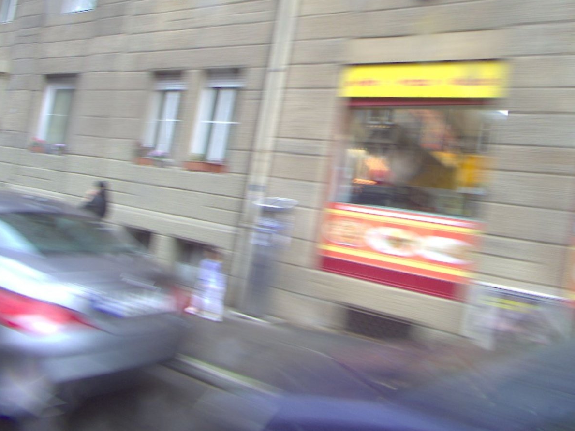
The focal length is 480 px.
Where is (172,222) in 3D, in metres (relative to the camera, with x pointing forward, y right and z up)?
(8.67, -2.07, -0.12)

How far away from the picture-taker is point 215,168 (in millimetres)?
8298

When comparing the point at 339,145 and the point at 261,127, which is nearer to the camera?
the point at 339,145

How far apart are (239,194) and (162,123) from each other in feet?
10.3

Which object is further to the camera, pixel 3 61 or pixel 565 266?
pixel 3 61

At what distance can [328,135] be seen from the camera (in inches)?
280

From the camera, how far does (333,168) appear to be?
7.19 metres

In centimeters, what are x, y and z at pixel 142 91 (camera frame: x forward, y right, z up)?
(966, -286, 239)

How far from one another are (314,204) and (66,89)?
7624 millimetres

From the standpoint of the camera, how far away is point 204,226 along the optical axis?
824 cm

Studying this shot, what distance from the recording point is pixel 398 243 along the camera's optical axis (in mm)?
6558

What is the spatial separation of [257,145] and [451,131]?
185 inches

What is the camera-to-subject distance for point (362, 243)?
22.6 ft

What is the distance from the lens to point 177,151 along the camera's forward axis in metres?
8.86

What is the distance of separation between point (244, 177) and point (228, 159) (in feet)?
1.54

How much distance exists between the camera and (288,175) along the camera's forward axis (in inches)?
292

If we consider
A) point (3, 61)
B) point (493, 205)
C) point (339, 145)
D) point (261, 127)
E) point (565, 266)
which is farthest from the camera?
point (3, 61)

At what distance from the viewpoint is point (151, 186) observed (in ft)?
30.1

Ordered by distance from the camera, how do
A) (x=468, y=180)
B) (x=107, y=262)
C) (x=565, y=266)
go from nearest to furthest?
(x=107, y=262) < (x=565, y=266) < (x=468, y=180)

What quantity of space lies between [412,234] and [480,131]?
4.48 meters

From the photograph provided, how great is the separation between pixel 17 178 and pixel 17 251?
9866mm

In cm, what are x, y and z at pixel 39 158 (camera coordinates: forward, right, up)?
(1138, -577, 129)

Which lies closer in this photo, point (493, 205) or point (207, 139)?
point (493, 205)
